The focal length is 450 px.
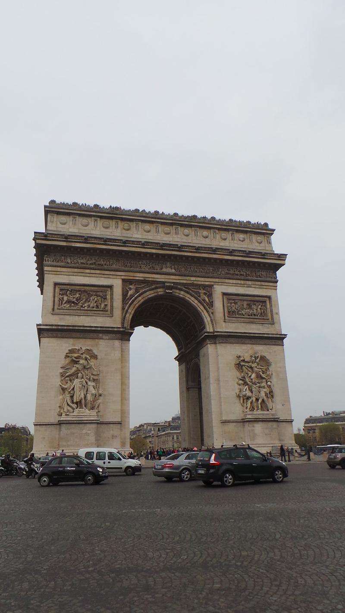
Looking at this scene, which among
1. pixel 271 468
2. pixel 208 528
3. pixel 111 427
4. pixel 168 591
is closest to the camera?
pixel 168 591

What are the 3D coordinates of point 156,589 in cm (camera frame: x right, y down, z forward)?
(-16, 281, 446)

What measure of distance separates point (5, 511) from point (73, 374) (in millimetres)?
16887

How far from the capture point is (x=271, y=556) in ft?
18.2

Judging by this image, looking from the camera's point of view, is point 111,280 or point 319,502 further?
point 111,280

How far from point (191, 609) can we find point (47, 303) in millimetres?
25220

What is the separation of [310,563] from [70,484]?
47.6 ft

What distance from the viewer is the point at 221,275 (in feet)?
105

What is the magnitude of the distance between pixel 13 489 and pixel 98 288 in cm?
1540

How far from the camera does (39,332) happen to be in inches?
1080

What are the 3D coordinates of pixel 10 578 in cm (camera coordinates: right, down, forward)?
(-177, 298, 493)

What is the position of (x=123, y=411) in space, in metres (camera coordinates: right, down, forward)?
(-2.97, 6.36, 27.36)

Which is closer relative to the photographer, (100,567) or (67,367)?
(100,567)

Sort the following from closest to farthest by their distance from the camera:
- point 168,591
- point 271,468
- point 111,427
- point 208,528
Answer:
point 168,591 < point 208,528 < point 271,468 < point 111,427

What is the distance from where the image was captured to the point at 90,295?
28.9 meters

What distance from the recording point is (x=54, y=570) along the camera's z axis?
17.0 ft

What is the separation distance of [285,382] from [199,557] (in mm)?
26067

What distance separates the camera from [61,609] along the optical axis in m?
4.02

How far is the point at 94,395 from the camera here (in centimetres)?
2655

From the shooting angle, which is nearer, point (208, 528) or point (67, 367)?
point (208, 528)

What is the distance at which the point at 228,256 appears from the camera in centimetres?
3189

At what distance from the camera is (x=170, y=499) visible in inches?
453

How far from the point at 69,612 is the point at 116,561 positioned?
1630 millimetres
